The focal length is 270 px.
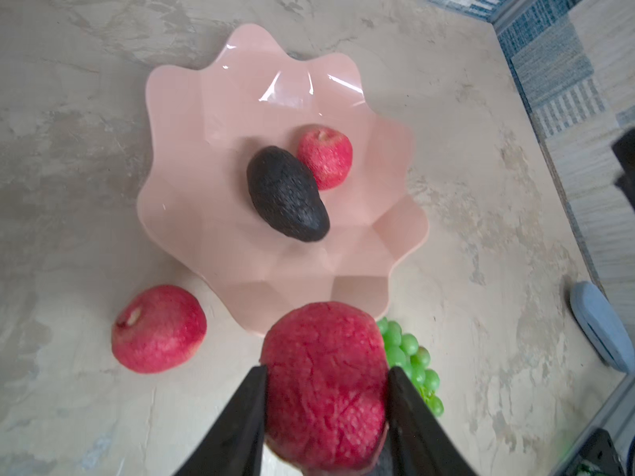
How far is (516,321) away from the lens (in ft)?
1.25

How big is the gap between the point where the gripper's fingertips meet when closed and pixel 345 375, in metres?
0.01

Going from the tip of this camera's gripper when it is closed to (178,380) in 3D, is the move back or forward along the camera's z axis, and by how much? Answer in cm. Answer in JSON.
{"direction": "forward", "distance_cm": 11.7}

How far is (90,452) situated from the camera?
0.612 ft

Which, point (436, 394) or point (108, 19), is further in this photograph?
point (436, 394)

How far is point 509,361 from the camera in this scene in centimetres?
35.8

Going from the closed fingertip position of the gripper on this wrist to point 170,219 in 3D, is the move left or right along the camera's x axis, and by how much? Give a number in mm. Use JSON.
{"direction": "left", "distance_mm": 100}

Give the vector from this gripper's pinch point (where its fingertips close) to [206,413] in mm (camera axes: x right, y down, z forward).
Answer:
(-88, 80, 120)

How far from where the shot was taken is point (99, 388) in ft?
0.64

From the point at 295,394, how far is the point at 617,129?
0.72m

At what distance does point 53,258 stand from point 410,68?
0.48 m

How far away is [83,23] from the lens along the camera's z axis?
23.9 cm

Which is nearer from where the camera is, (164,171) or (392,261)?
(164,171)

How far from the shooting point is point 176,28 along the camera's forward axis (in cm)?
27.2

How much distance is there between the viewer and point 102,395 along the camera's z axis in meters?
0.20

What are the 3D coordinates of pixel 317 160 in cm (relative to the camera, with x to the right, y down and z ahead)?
(0.0, -6.7, 24.2)

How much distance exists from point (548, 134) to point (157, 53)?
0.73m

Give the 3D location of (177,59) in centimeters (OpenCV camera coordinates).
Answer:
(-13.9, -16.6, 26.5)

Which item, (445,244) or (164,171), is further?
(445,244)

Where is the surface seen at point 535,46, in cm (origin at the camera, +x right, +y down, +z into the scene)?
(47.6, -39.1, 55.3)

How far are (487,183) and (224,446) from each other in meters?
0.49

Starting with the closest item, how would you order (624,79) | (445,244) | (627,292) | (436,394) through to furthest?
1. (436,394)
2. (445,244)
3. (624,79)
4. (627,292)

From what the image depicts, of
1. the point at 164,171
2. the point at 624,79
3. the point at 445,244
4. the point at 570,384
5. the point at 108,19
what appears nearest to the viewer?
the point at 164,171

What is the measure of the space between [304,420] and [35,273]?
22.5cm

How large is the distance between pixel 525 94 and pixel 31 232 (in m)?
0.84

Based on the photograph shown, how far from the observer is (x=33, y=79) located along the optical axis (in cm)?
21.6

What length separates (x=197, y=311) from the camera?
0.19m
